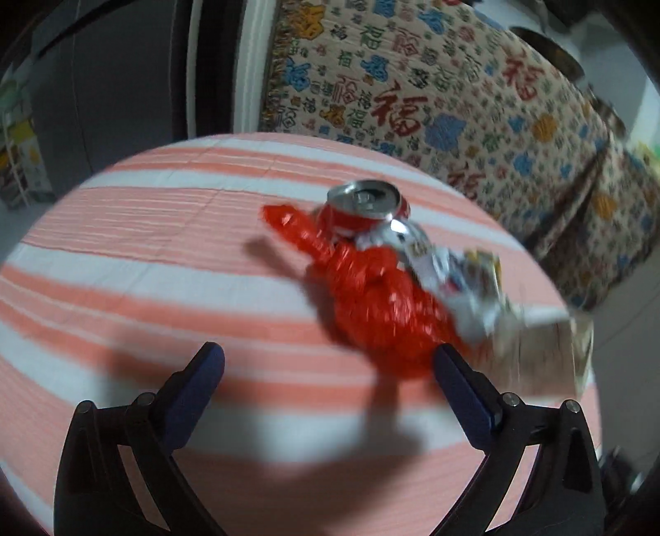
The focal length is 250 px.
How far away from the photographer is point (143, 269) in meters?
0.131

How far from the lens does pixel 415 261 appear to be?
0.442ft

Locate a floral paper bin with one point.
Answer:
(549, 355)

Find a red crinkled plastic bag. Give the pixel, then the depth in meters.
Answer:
(380, 313), 0.117 meters

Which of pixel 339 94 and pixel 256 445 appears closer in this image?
pixel 256 445

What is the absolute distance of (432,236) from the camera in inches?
8.54

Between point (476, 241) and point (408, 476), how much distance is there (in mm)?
227

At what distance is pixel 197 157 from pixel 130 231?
0.113 metres

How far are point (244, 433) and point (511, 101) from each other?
0.717 m

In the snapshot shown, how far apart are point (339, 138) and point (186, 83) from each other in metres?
0.379

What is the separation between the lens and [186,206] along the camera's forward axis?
17.2 centimetres

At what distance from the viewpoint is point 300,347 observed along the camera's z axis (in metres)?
0.129

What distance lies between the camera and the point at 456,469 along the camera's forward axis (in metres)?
0.097

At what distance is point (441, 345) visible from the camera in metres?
0.103

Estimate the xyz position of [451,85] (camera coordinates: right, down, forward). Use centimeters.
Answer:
(26.3, -39.8, 38.6)

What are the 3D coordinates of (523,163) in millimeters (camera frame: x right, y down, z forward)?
(537, -297, 496)

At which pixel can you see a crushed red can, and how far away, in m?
[365,206], 0.158 m

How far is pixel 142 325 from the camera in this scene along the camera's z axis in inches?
4.35

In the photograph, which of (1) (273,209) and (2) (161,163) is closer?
(1) (273,209)

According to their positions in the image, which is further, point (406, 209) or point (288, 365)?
point (406, 209)
